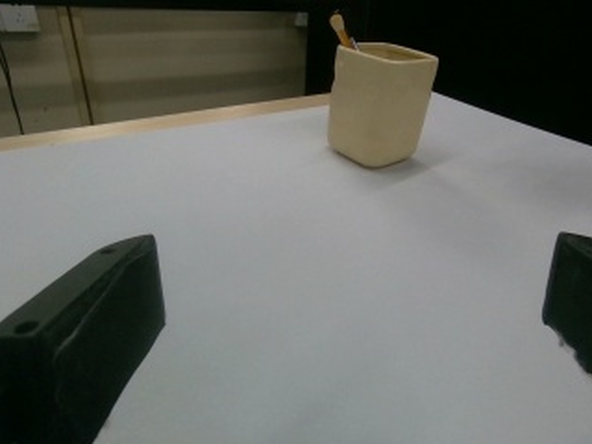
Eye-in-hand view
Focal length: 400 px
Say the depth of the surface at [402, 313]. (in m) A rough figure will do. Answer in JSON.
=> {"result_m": 0.25}
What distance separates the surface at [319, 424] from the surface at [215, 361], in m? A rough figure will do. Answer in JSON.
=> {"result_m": 0.06}
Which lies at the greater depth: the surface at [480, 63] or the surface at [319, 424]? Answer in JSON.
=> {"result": "surface at [480, 63]"}
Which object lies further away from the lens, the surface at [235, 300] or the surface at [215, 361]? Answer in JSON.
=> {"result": "surface at [235, 300]"}
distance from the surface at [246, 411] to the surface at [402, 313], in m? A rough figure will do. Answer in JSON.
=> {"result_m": 0.11}
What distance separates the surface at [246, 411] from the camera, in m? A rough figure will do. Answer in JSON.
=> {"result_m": 0.19}
